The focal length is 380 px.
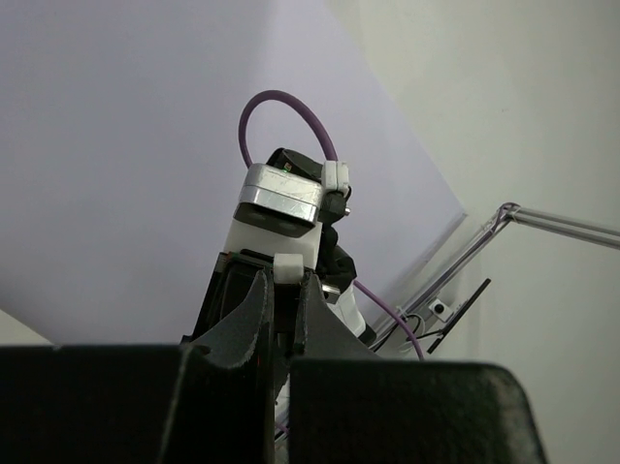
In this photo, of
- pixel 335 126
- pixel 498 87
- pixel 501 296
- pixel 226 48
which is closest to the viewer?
pixel 226 48

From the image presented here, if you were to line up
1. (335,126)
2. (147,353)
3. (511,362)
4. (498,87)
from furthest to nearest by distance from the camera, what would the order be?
(511,362) > (498,87) > (335,126) > (147,353)

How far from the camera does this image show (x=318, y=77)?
2.691 feet

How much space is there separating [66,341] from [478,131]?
1.121 m

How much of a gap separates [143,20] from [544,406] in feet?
5.571

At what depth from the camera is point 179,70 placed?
737mm

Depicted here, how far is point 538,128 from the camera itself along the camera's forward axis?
1087 millimetres

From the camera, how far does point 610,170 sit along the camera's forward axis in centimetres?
120.1

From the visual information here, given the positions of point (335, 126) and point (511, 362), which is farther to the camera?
point (511, 362)

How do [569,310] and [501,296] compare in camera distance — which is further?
[569,310]

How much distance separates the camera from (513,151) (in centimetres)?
108.0

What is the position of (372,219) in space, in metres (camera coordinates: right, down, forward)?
(0.152, -0.031, 0.934)

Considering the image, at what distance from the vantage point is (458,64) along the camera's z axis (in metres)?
0.971

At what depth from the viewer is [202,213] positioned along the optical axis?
2.655ft

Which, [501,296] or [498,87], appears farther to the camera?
[501,296]

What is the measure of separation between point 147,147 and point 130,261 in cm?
23.8

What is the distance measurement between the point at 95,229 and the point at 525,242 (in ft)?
3.854

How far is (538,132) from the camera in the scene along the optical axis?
1.090 metres

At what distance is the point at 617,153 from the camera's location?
119.3 centimetres

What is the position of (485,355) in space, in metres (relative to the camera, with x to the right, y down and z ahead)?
(0.575, 0.404, 1.235)

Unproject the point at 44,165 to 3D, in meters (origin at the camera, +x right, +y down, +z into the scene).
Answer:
(-0.502, -0.126, 0.707)

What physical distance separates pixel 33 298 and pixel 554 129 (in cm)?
138.8

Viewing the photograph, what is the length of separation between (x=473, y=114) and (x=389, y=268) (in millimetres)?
473
